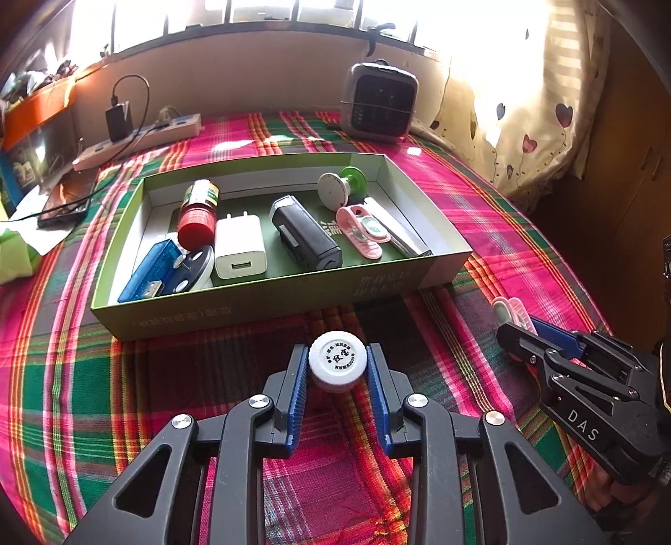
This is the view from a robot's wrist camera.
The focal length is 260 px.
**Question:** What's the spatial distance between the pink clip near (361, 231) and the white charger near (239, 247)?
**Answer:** 8.4 cm

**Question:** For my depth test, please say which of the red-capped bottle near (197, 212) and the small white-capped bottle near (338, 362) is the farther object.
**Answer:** the red-capped bottle

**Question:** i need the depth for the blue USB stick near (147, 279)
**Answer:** 12.5 cm

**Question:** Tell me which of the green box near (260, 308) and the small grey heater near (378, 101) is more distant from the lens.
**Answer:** the small grey heater

